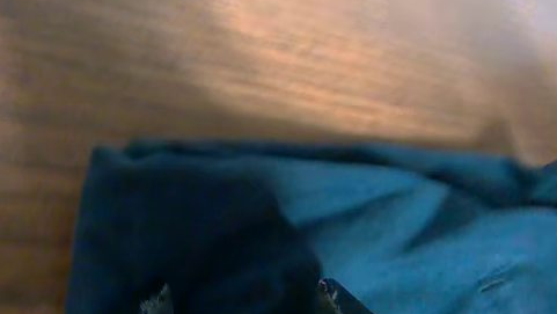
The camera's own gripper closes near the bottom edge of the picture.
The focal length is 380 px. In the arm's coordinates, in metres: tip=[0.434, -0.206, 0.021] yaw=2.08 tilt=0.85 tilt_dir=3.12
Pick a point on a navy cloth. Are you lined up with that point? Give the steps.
Navy cloth: pixel (451, 234)
Where the gripper would land if it went straight down: (201, 292)
Offset right in the image ≈ 0.117 m
Offset up in the image ≈ 0.022 m
Image right, in the arm's axes = (cos(yaw), sin(yaw)) = (cos(2.08), sin(2.08)) = (-0.487, 0.873)
Image up, in the arm's axes = (-sin(yaw), cos(yaw)) = (-0.873, -0.487)
Move = offset right × image right + offset up × image up = 0.117 × (-0.487, 0.873) + 0.022 × (-0.873, -0.487) = (-0.076, 0.091) m
Goal = tip + move = (0.434, -0.206) + (-0.076, 0.091) = (0.358, -0.115) m
Length of the move = √((-0.076)² + 0.091²) = 0.119 m
Lined up (within 0.02 m)? 0.119 ≥ 0.02, so no
